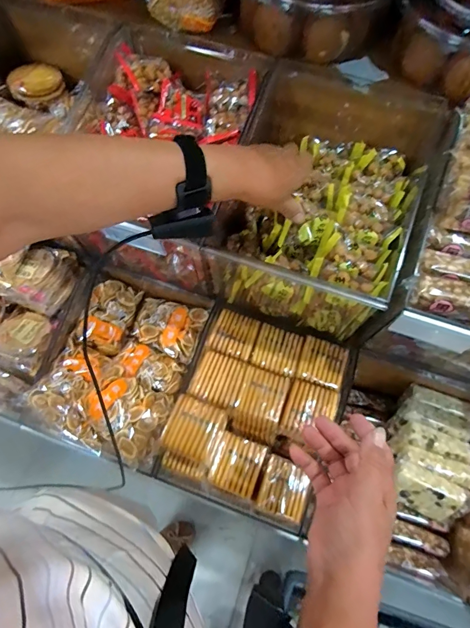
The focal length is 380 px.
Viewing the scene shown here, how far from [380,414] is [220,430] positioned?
0.32 meters

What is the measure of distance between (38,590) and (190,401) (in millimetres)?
376

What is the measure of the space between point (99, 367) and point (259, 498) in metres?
0.33

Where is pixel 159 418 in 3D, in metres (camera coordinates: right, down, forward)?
(-0.119, 0.164, 0.589)

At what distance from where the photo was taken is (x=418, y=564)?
581 millimetres

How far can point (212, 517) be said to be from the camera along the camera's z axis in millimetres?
1238

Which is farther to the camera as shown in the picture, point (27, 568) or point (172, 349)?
point (172, 349)

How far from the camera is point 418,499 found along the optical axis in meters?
0.58

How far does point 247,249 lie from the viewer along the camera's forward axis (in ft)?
1.86

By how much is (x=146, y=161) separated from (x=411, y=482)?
1.875ft

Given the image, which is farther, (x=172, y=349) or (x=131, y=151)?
(x=172, y=349)

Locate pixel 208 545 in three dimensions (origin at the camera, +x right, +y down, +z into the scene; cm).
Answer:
(-8.5, 73.9, 120.2)

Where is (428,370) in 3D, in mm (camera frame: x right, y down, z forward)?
(313, 91, 607)

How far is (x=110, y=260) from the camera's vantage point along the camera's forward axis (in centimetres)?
68.8

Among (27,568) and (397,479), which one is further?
(397,479)

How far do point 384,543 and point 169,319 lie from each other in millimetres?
466

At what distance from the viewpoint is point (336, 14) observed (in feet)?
1.64

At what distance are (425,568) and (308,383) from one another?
0.34m

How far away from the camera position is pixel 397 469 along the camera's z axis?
0.57 metres

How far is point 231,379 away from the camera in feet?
1.93

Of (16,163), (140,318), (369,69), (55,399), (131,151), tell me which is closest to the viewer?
(16,163)

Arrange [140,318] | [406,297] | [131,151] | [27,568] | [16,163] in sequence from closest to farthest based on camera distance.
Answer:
[27,568] → [16,163] → [131,151] → [406,297] → [140,318]

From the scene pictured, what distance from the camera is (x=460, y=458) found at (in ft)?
1.94
